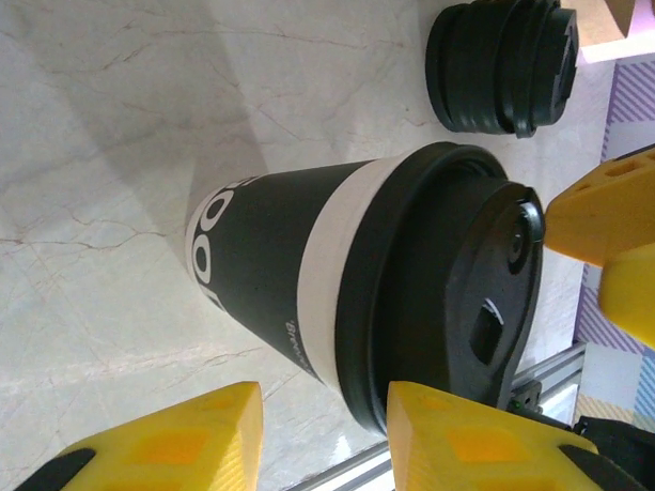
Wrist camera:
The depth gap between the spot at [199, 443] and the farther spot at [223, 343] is 14.2 cm.
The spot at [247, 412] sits 7.7 cm from the camera.
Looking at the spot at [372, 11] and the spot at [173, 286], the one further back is the spot at [372, 11].
